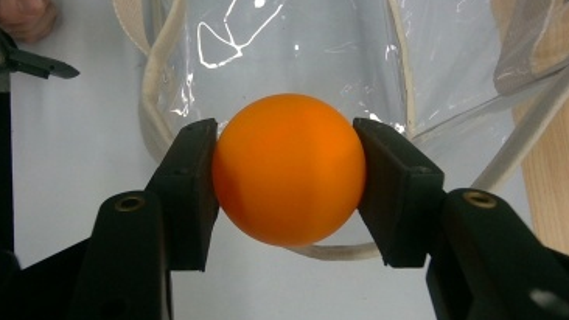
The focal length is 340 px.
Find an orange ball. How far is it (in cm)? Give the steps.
Position in the image: (289, 166)
Opposite edges: (221, 136), (356, 204)
Apparent size = sqrt((356 - 221)^2 + (204 - 136)^2) = 151 px
Physical size: about 4.2 cm
Distance = focal length * physical size / apparent size = 340 * 4.2 / 151 = 9.5 cm
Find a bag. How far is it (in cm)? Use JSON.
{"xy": [425, 47], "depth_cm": 34.0}
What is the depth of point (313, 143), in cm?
8.8
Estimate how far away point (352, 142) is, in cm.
9.4
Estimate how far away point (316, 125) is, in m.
0.091
